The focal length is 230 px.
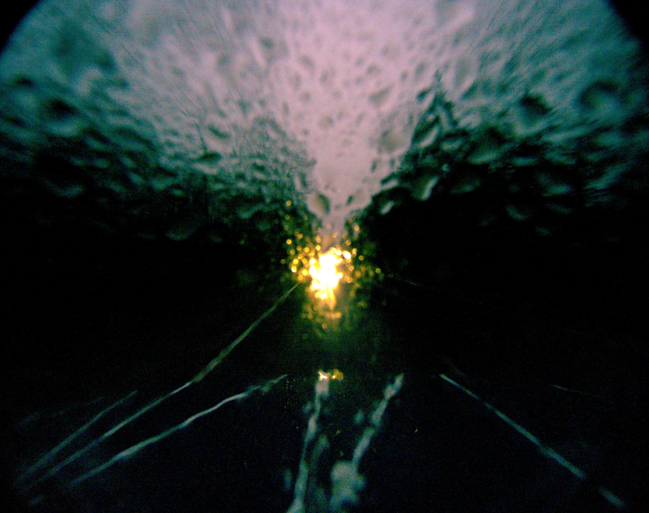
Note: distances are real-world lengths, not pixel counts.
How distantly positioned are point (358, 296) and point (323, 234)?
67643mm

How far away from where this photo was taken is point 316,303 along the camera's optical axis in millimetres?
8267

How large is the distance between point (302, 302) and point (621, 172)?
21388 mm

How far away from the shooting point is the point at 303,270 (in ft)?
99.3

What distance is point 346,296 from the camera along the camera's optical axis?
31.0 ft

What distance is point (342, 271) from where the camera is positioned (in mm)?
24294

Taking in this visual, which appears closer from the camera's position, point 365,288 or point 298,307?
point 298,307

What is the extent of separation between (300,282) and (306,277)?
313 centimetres

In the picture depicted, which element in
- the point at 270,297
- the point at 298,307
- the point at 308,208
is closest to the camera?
the point at 298,307

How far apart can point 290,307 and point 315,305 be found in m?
0.87

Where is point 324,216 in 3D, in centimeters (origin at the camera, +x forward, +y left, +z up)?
(7215, 55, 1345)

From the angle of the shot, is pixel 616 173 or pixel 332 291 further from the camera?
pixel 616 173

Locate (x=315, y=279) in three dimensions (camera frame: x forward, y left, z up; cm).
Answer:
(1678, 74, -153)

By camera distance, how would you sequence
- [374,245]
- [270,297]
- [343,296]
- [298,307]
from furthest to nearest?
1. [374,245]
2. [270,297]
3. [343,296]
4. [298,307]

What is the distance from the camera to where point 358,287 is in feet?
39.5

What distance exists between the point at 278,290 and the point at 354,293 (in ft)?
14.1

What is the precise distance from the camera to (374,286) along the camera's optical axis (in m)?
12.3

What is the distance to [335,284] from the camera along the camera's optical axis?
13.3 metres

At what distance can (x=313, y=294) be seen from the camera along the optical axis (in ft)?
32.8

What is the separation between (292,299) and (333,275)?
37.0ft

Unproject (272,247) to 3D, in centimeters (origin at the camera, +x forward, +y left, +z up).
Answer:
(4104, 964, 213)

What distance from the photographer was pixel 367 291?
10.7 m

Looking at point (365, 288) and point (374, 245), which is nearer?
point (365, 288)
